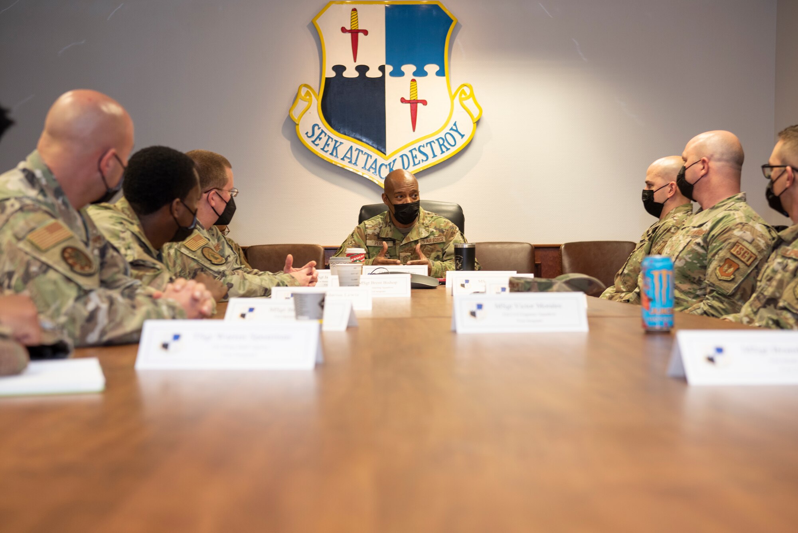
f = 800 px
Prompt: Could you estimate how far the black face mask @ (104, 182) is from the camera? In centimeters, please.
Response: 175.3

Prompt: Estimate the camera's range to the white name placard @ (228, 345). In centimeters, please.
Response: 130.4

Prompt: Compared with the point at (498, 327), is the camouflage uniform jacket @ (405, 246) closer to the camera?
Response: no

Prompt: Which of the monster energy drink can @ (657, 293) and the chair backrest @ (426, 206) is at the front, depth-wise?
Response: monster energy drink can

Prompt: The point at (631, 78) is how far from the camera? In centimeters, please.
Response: 444.7

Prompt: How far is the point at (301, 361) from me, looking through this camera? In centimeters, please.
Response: 129.1

